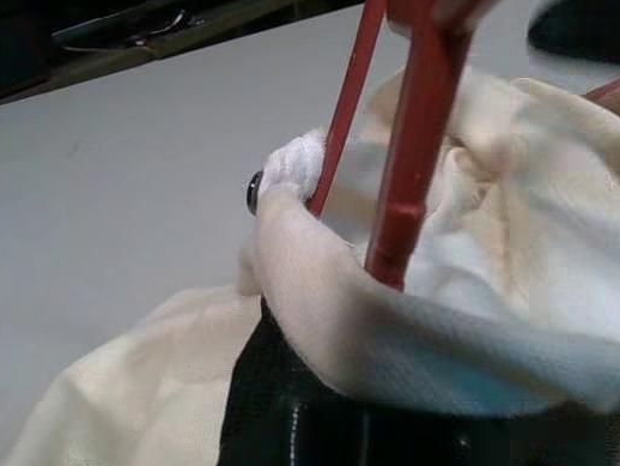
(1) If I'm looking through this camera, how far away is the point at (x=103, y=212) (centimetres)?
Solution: about 35 centimetres
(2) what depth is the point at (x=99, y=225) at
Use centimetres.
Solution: about 34 centimetres
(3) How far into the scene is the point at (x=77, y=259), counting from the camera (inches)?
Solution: about 12 inches
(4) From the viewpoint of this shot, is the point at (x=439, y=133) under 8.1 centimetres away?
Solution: yes
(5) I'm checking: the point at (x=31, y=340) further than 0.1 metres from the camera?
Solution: yes
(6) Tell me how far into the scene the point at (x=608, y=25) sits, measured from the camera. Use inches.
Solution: about 5 inches
